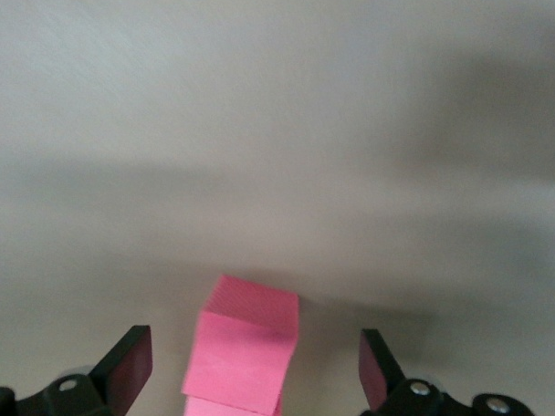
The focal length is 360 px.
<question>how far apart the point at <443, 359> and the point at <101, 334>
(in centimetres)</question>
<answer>Approximately 27.0 cm.</answer>
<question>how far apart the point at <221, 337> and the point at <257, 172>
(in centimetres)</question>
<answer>Approximately 11.2 cm.</answer>
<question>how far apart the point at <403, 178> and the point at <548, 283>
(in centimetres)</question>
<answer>Approximately 13.4 cm.</answer>
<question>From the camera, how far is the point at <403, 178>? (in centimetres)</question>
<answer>Approximately 24.6 cm.</answer>
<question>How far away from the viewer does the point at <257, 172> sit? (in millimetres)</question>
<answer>Approximately 251 mm.</answer>
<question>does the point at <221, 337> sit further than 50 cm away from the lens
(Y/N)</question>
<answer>N.</answer>
